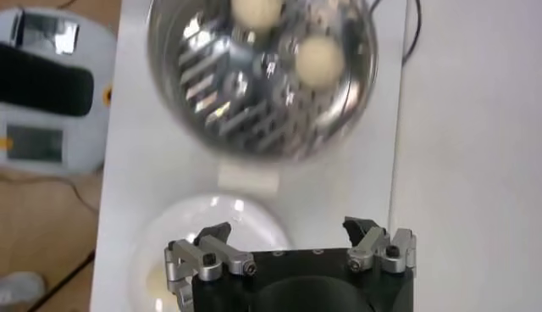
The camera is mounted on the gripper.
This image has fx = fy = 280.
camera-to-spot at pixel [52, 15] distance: 38 inches
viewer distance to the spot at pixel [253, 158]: 16 inches
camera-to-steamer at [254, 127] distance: 16 inches
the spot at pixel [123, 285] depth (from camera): 20 inches
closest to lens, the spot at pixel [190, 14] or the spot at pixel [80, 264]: The spot at pixel [190, 14]
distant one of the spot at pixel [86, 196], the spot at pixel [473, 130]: The spot at pixel [86, 196]
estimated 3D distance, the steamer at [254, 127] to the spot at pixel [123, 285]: 15 inches
